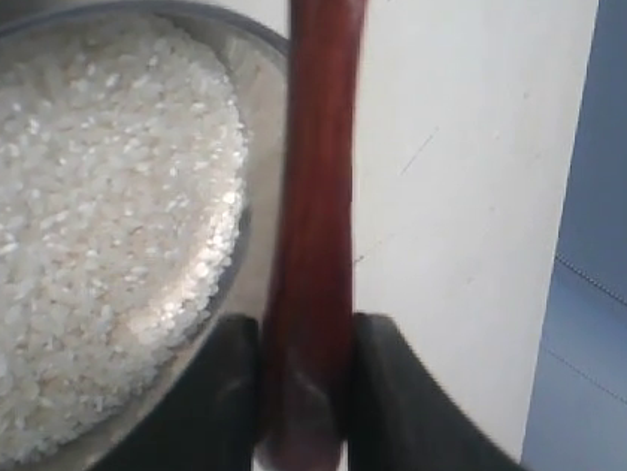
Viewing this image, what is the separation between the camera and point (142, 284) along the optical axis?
0.197 meters

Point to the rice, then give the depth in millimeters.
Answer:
(29,232), 170 millimeters

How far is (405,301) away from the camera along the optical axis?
1.277ft

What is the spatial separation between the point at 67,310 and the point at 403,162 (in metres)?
0.178

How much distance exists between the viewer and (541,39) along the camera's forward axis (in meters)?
0.350

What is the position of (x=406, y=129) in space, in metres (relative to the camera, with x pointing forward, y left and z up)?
(0.312, -0.040, 0.045)

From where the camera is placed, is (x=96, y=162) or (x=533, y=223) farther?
(x=533, y=223)

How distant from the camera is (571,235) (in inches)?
35.16

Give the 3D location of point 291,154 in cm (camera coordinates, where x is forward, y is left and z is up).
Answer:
(9.7, 0.3, 1.1)

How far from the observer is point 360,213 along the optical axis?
0.321 metres

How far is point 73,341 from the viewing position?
0.621ft

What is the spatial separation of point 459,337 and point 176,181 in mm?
307

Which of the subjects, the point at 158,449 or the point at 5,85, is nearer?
the point at 158,449

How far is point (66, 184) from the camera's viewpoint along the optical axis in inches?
6.70

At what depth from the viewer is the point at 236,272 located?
21.9 centimetres

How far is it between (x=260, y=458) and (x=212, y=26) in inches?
3.71

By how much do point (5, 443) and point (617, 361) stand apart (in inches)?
34.89

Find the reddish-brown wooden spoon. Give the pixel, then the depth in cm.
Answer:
[327,68], 9.2 cm

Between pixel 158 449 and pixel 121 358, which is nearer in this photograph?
pixel 158 449
